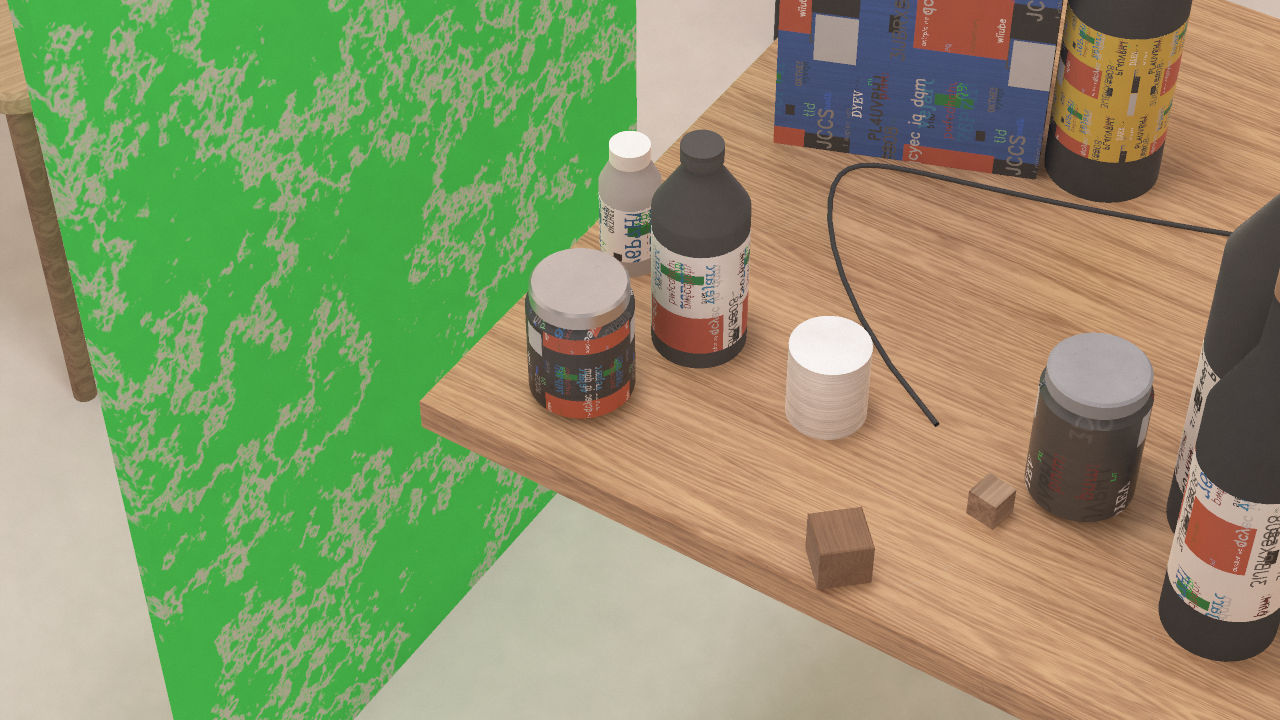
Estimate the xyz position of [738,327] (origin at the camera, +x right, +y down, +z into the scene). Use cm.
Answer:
(6.9, -2.3, 171.5)

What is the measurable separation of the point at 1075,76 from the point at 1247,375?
17.35 inches

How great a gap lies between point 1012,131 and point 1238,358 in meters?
0.410

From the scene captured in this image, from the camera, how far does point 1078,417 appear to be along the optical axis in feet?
5.101

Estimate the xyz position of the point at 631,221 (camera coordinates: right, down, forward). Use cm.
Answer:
(-0.6, -10.0, 175.3)

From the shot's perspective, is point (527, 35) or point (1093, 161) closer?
point (1093, 161)

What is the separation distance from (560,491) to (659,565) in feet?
3.314

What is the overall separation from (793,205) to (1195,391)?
41.1 cm

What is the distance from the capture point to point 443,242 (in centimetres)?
229.2

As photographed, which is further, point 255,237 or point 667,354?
point 255,237

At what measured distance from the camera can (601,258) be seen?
1657 mm

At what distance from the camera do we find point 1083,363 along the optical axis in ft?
5.140

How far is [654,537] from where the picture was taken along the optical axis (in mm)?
1647

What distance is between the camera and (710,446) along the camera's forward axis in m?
1.672

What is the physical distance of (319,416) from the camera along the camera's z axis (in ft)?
7.284

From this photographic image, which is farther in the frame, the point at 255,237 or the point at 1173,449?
the point at 255,237

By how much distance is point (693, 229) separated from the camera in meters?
1.636

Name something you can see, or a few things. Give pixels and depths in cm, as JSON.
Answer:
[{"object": "block", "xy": [991, 501], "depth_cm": 160.6}, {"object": "bottle", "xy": [628, 201], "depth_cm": 173.9}]
